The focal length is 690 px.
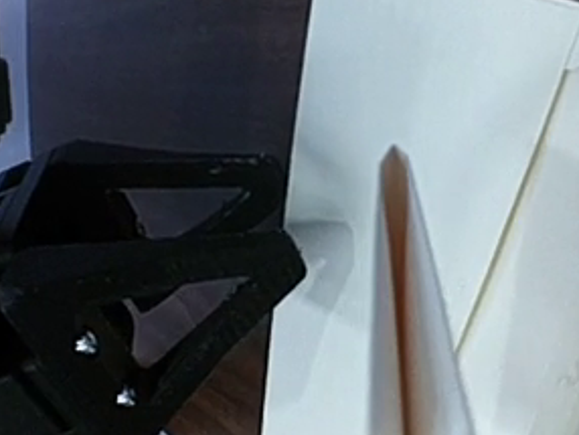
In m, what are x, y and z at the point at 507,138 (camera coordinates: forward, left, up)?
(0.154, -0.051, 0.018)

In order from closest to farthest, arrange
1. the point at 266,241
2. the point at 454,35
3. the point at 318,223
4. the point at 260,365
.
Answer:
the point at 454,35 → the point at 266,241 → the point at 318,223 → the point at 260,365

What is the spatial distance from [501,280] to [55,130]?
39.2cm

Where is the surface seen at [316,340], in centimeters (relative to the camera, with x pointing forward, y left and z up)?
(23.5, -0.9, -4.2)

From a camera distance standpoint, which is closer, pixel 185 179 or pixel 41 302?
pixel 41 302

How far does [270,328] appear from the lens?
0.26m

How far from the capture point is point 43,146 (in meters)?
0.51

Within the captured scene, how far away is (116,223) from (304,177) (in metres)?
0.07

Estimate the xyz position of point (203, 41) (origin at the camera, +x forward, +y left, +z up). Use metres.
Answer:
(0.271, 0.036, 0.070)

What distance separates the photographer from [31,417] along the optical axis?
0.582ft

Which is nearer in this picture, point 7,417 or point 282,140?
point 7,417

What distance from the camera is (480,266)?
167mm

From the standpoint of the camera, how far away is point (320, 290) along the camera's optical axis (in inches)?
8.94

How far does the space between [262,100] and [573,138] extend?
0.13m

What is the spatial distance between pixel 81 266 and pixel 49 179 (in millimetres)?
59

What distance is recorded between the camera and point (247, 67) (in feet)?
0.80

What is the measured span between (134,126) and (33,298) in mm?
193

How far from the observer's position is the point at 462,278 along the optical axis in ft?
0.57

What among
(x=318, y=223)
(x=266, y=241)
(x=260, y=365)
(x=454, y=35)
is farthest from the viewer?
(x=260, y=365)

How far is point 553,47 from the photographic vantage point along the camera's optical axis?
138 millimetres

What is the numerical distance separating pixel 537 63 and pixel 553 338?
0.06 metres

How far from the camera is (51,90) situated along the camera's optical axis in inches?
18.70
